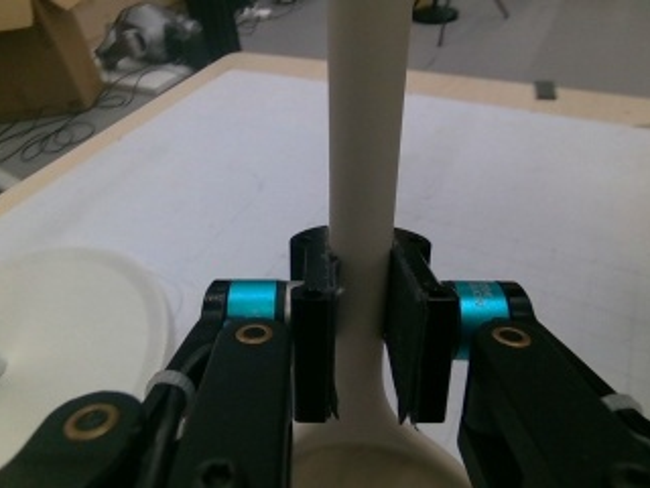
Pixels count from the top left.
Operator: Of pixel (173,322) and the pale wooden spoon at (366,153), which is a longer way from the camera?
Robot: For pixel (173,322) versus the pale wooden spoon at (366,153), the deeper object is pixel (173,322).
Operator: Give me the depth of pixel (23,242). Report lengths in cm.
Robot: From where the picture was taken, pixel (23,242) is about 34.9 centimetres away.
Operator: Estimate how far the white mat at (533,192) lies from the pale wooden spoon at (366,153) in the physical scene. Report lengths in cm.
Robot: The actual distance between the pale wooden spoon at (366,153) and the white mat at (533,192) is close to 30.4 centimetres.
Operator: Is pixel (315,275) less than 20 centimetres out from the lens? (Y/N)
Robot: Y.
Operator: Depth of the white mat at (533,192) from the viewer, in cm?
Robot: The white mat at (533,192) lies at roughly 34.6 centimetres from the camera.
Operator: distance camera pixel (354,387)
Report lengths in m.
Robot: The z-distance from the camera to pixel (354,387) is 0.107 metres.
